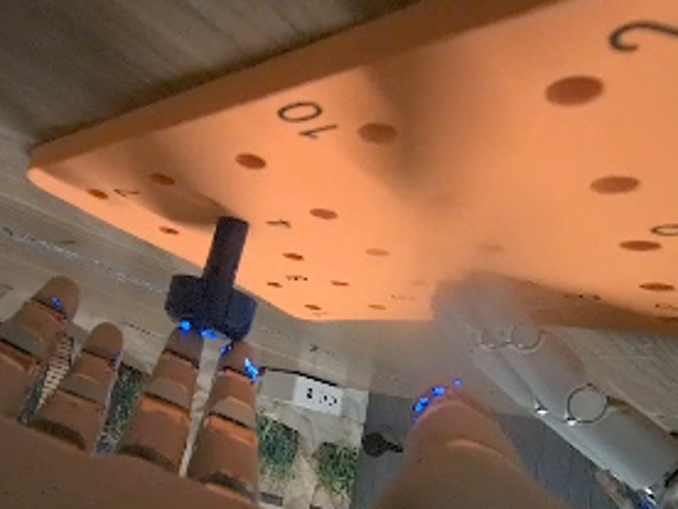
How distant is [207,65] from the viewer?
0.14 metres

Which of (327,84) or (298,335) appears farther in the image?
(298,335)

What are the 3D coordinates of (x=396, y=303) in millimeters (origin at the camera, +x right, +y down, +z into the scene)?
(27, 25, 303)

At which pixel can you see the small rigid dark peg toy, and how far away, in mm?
(222, 286), 184 mm

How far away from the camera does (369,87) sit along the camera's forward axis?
13.1cm

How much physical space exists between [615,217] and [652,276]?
0.174 ft

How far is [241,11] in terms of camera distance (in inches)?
4.89

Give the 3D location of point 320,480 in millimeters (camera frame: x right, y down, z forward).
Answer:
(-37, 411, 1068)

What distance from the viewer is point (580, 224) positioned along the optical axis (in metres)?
0.19

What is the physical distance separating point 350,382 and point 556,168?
830mm

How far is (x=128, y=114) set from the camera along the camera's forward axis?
166 mm

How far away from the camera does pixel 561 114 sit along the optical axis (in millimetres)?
136

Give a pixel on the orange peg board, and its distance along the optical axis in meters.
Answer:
(465, 156), 0.156 meters

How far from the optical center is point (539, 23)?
0.11 meters

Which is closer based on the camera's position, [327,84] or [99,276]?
[327,84]

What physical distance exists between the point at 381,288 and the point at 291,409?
30.96 inches

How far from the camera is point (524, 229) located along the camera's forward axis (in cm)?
19.7

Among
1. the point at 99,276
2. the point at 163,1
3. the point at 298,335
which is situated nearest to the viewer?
the point at 163,1
